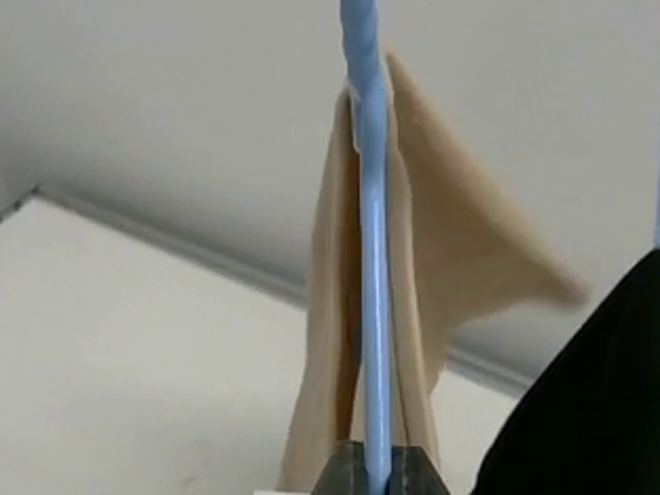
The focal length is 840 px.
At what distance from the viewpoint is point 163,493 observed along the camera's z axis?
659 mm

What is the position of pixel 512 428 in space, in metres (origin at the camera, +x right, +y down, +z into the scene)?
(0.072, 0.071, 0.320)

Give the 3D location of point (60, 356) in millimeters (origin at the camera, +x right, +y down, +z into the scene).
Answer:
(-243, 100, 765)

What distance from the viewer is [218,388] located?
74.5 cm

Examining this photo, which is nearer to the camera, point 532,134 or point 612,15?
point 612,15

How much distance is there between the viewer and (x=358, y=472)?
4.78 inches

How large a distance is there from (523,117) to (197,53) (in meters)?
0.312

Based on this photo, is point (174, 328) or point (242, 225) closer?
point (174, 328)

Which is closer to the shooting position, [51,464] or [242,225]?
[51,464]

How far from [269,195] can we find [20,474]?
35.1 centimetres

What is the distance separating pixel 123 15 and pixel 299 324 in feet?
1.087

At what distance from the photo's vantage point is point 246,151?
0.836 meters

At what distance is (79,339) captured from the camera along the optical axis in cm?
78.2

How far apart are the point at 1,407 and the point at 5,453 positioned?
0.166 feet

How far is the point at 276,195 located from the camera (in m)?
0.847

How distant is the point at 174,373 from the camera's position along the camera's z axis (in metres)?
0.755

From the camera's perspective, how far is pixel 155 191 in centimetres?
93.5
